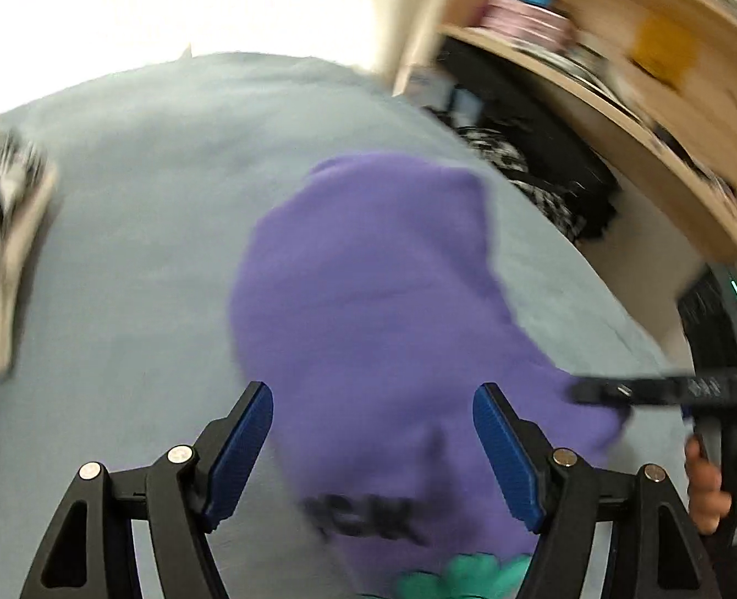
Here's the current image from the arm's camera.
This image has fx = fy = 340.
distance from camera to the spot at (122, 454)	17.6 cm.
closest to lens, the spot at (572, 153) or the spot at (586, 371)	The spot at (586, 371).
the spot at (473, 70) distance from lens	85.7 cm.
